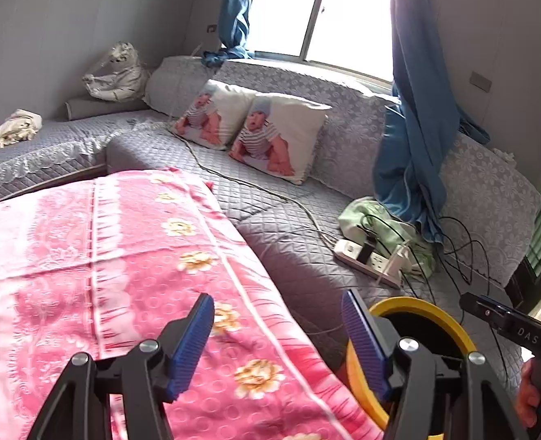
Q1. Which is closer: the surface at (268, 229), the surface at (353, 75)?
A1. The surface at (268, 229), it seems.

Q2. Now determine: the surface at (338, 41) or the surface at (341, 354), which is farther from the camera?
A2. The surface at (338, 41) sits farther back.

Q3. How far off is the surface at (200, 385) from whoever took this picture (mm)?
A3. Estimated at 189 mm.

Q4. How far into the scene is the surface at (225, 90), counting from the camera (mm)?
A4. Around 1204 mm.

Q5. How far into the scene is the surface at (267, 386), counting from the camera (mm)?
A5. Maybe 197 mm.

